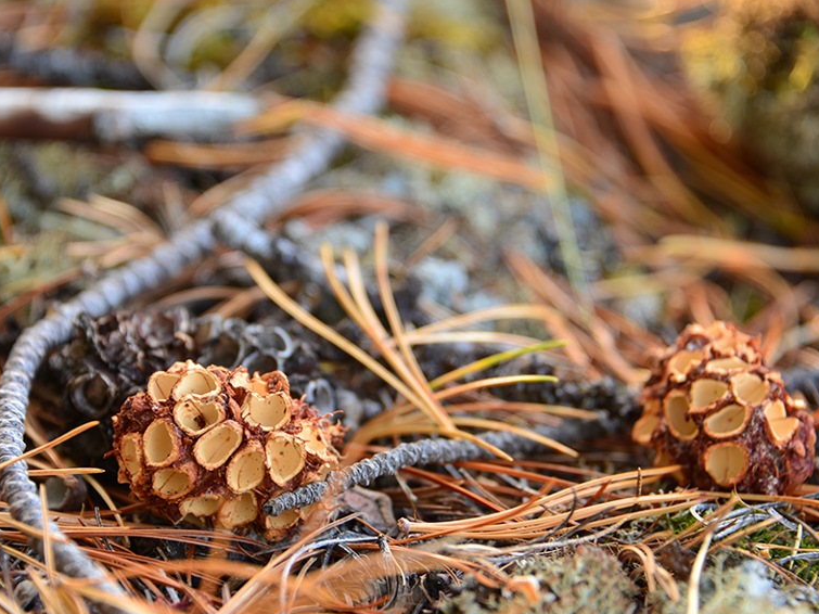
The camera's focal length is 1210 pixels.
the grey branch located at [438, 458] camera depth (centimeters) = 25.6
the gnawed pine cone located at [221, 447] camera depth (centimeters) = 23.2
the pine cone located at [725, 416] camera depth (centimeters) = 25.6
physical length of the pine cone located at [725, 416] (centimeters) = 4.0
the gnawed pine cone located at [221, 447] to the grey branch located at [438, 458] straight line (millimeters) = 49
